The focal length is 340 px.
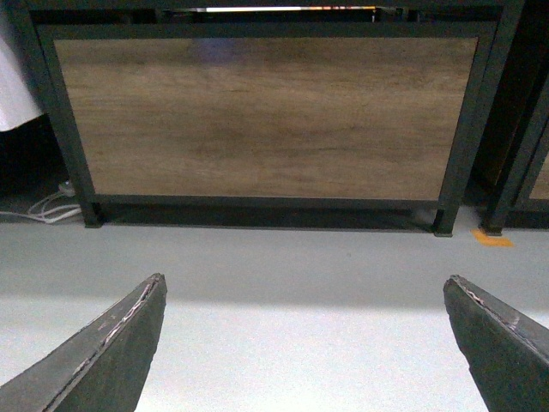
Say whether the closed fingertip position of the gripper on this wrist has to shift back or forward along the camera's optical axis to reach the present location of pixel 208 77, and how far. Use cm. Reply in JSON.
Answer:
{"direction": "forward", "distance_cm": 69.2}

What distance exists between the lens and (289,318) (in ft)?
2.461

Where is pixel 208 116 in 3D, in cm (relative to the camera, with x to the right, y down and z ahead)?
(-16.2, -23.1, 84.1)

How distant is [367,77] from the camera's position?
775mm

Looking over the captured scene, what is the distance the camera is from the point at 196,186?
0.953m

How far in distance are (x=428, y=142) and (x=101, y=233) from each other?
947 mm

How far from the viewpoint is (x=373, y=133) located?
84.3 cm

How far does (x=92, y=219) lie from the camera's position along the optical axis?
1.043 m

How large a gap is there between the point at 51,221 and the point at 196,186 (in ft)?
1.720

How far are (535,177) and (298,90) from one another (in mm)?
687

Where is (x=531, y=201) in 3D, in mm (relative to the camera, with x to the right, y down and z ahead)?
(729, -25, 959)

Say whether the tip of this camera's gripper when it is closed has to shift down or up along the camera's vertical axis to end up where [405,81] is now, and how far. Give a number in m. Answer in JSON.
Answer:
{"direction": "up", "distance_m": 0.316}

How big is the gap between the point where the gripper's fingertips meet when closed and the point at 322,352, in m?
0.636

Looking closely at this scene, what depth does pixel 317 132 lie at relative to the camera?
85.1 cm

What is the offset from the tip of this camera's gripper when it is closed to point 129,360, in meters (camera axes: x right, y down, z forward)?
(-0.042, 0.013, -0.021)

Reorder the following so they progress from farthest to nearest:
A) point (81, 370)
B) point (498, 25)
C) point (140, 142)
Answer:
point (140, 142) > point (498, 25) > point (81, 370)

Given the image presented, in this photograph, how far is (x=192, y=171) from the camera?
3.039 ft

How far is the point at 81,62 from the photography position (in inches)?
30.90

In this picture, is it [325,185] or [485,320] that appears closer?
[485,320]

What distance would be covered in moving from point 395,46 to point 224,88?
39.7 cm

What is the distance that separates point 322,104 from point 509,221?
717 mm

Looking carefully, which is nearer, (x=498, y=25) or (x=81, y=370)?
(x=81, y=370)

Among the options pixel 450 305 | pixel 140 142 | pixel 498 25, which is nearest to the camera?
pixel 450 305

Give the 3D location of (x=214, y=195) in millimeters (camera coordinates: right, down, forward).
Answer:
(-171, -42, 965)

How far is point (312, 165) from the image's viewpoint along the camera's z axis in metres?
0.898

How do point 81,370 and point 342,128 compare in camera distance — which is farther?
point 342,128

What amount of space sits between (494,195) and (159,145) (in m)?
0.952
